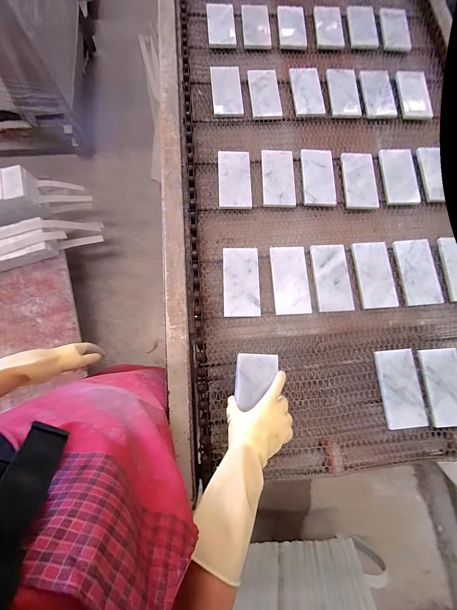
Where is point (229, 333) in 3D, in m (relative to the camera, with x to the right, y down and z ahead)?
(0.001, 0.062, 0.530)

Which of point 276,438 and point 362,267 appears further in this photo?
point 362,267

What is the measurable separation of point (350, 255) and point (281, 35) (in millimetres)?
733

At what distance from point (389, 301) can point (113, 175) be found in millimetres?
1731

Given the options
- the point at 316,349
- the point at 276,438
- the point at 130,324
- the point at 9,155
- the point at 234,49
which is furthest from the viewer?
the point at 9,155

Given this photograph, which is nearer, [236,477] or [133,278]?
[236,477]

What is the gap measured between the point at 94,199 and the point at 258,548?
2.09 meters

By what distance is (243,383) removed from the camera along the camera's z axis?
1.505 feet

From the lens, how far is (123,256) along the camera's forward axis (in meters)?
1.40

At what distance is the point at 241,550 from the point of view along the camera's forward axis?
31.3cm

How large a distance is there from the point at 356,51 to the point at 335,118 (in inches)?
11.89

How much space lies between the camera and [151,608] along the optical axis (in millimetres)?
170

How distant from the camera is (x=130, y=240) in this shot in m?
1.41

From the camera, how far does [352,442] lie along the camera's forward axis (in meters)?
0.51

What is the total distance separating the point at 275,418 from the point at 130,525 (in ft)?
0.86

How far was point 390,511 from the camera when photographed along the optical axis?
50.41 inches

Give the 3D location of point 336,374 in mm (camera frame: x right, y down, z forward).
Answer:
(237, 152, 522)

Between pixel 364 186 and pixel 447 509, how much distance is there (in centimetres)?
181.8

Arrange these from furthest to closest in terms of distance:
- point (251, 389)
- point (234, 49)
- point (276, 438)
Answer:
point (234, 49) > point (251, 389) > point (276, 438)

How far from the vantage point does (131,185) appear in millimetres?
1575

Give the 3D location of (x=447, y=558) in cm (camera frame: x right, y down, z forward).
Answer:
(125.1, 144.9, 136.3)

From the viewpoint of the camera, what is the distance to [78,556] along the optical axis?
6.20 inches

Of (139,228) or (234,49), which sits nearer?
(234,49)
